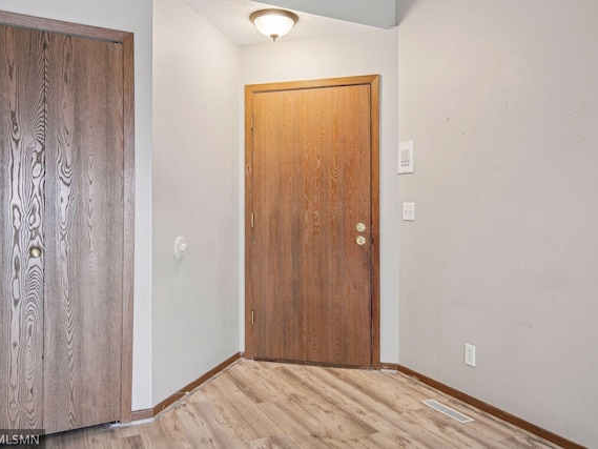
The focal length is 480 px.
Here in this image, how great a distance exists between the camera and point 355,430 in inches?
93.9

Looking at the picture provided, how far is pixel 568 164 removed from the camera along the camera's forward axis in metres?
2.13

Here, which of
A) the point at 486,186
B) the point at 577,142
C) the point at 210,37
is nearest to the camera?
the point at 577,142

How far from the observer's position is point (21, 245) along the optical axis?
2.24 meters

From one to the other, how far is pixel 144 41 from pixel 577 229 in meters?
2.25

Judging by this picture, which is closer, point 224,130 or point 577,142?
point 577,142

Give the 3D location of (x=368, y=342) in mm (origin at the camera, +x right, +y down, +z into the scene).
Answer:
(473, 802, 3289)

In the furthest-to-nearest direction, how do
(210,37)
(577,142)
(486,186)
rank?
(210,37), (486,186), (577,142)

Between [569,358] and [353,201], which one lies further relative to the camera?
[353,201]

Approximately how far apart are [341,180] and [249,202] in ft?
2.27

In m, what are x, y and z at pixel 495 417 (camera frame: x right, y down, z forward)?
(1.02, 1.01, 2.50)

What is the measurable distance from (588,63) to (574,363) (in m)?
1.30

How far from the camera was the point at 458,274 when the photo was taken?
2751 mm

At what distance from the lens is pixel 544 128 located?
7.33ft

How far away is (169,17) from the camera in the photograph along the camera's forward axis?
2.66 meters

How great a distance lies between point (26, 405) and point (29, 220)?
854mm

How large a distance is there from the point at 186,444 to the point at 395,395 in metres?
1.23

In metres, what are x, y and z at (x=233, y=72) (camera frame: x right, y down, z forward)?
(-0.46, -1.08, 3.44)

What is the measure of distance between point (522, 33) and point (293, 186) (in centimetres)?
168

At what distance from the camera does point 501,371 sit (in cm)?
248

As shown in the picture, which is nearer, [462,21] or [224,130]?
[462,21]

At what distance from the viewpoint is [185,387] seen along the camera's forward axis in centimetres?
284

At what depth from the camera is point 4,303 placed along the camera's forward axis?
221cm
